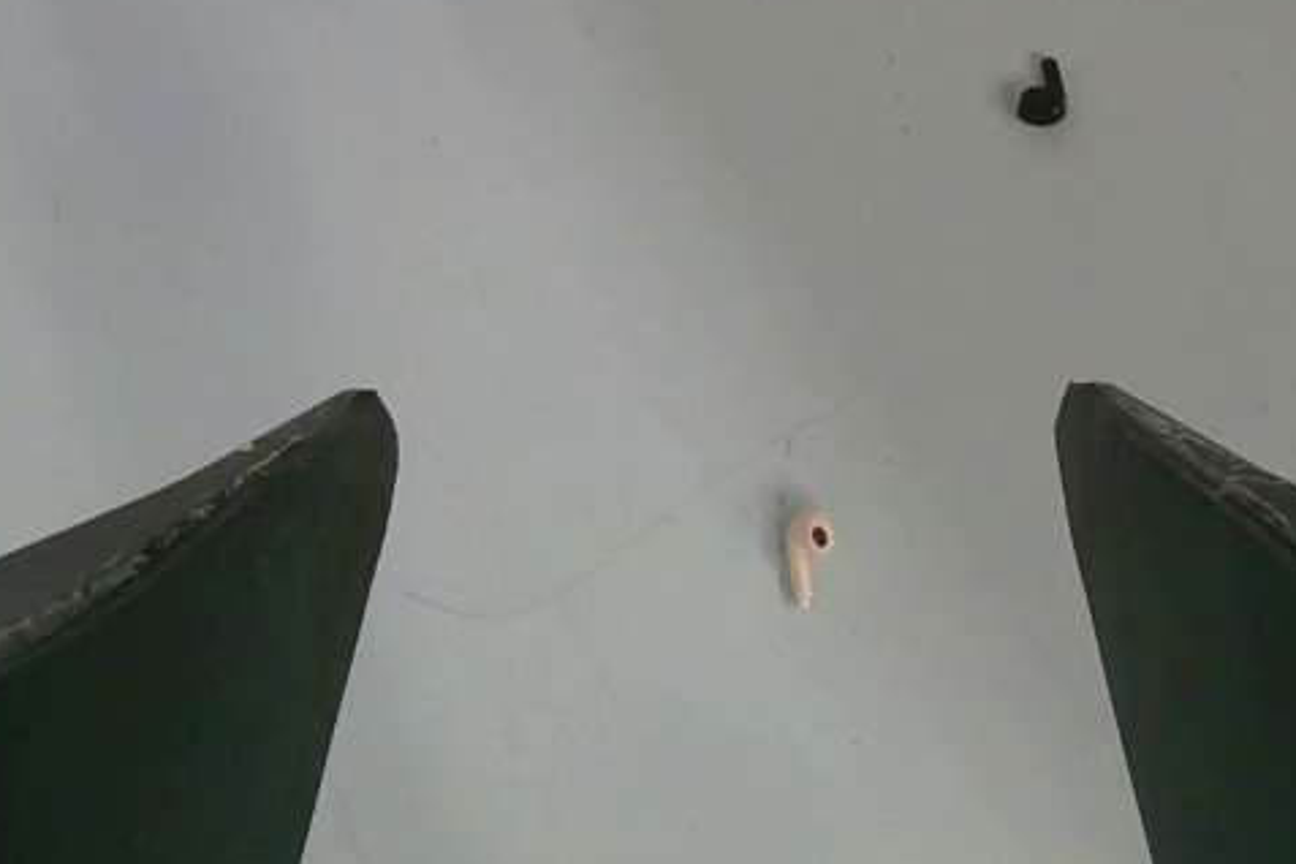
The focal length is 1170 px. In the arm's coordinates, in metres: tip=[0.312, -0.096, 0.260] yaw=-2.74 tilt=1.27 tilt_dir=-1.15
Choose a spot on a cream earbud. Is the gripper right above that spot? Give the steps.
Cream earbud: pixel (808, 539)
Where the gripper would land: (791, 627)
Error right in the picture ≈ 0.007 m
Error up in the picture ≈ 0.026 m
Picture right, in the arm's axes = (cos(yaw), sin(yaw)) = (cos(-2.74), sin(-2.74)) = (-0.920, -0.391)
Picture up, in the arm's axes = (-sin(yaw), cos(yaw)) = (0.391, -0.920)
Move = error right × picture right + error up × picture up = 0.007 × (-0.920, -0.391) + 0.026 × (0.391, -0.920) = (0.004, -0.027) m
Goal = tip + move = (0.312, -0.096) + (0.004, -0.027) = (0.316, -0.123) m
Distance to move = √(0.004² + (-0.027)²) = 0.027 m
Lined up (within 0.02 m)? 0.027 ≥ 0.02, so no
